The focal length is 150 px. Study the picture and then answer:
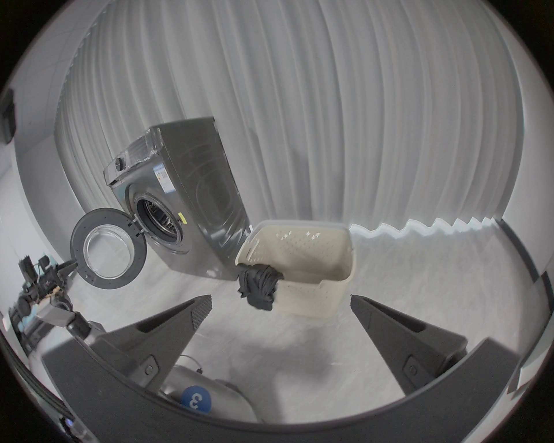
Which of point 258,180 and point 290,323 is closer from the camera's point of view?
point 290,323

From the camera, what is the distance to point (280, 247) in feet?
2.39

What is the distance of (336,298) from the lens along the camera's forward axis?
1.388 feet

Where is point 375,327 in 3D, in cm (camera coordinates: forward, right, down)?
(6.7, 5.9, 6.4)

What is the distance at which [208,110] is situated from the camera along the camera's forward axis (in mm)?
682

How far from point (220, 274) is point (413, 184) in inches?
47.66

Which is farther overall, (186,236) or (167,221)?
(167,221)

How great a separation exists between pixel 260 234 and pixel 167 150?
1.621ft

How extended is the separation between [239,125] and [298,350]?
1.12 m

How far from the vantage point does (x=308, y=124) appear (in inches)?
23.92

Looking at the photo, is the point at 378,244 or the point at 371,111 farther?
the point at 378,244

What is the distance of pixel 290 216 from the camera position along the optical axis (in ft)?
3.33

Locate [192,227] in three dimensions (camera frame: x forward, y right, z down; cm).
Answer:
(59.1, -36.9, 2.9)

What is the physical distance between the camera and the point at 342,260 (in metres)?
0.57

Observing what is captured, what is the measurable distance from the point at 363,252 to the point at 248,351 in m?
0.80

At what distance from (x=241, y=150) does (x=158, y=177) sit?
0.48 m

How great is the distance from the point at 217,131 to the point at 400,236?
1.30m

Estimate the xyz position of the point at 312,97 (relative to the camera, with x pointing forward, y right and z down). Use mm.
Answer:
(538, 157, -556)

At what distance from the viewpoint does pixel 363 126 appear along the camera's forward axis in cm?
56.0

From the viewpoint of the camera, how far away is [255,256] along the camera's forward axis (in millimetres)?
627

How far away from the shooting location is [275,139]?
724 mm
